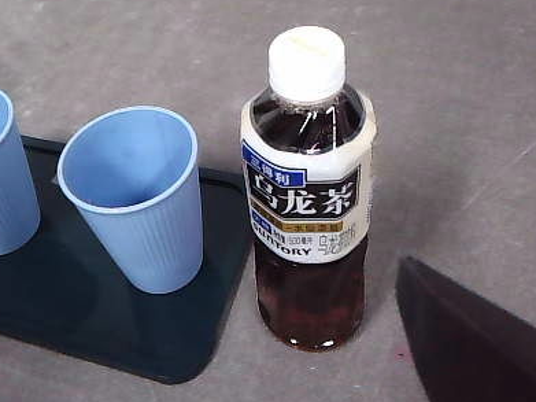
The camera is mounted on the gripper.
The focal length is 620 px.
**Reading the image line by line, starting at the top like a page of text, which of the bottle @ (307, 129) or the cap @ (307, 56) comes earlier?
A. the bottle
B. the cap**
B.

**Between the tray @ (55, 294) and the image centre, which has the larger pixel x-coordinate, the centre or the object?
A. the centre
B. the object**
A.

